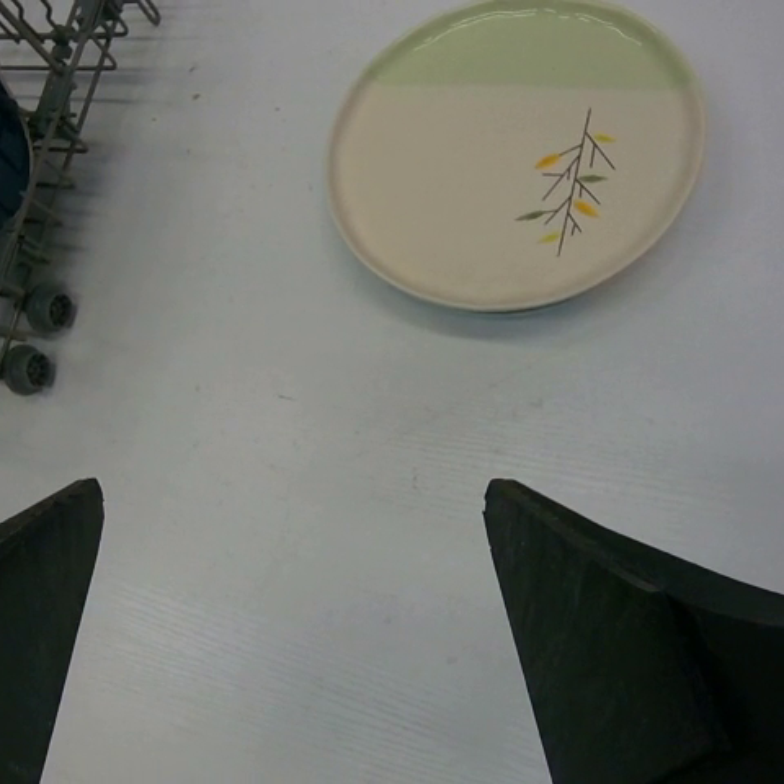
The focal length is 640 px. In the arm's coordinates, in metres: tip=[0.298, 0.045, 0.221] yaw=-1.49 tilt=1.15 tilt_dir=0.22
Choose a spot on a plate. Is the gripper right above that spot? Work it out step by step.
Plate: at (516, 147)
Where the gripper would land: (417, 546)
Gap right in the image ≈ 0.077 m
Gap up in the image ≈ 0.232 m
Image right, in the arm's axes = (cos(yaw), sin(yaw)) = (cos(-1.49), sin(-1.49)) = (0.081, -0.997)
Image up, in the arm's axes = (-sin(yaw), cos(yaw)) = (0.997, 0.081)
Move = gap right × image right + gap up × image up = 0.077 × (0.081, -0.997) + 0.232 × (0.997, 0.081) = (0.238, -0.058) m
Goal = tip + move = (0.298, 0.045) + (0.238, -0.058) = (0.536, -0.013) m
Length of the move = √(0.238² + (-0.058)²) = 0.245 m
Lined up (within 0.02 m)? 0.245 ≥ 0.02, so no
